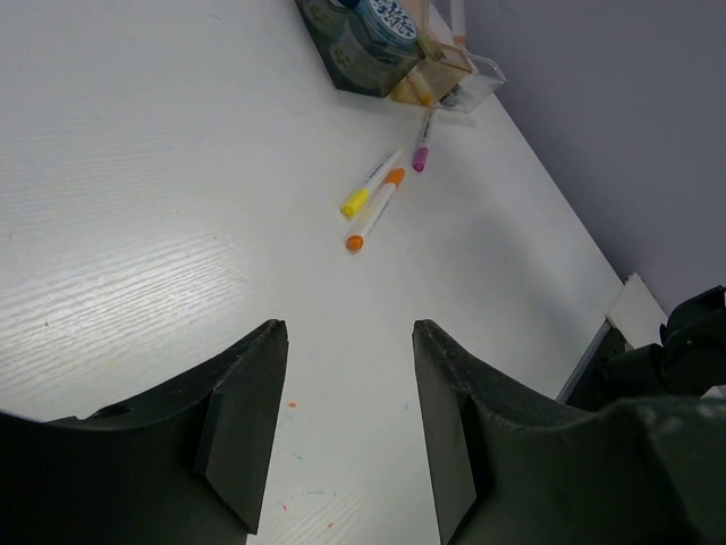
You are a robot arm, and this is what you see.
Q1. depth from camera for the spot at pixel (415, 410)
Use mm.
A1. 323 mm

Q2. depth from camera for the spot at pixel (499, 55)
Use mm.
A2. 737 mm

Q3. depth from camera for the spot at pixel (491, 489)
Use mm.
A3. 61 mm

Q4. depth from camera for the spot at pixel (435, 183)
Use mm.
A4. 479 mm

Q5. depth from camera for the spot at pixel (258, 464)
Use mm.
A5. 111 mm

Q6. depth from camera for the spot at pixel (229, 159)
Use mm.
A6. 323 mm

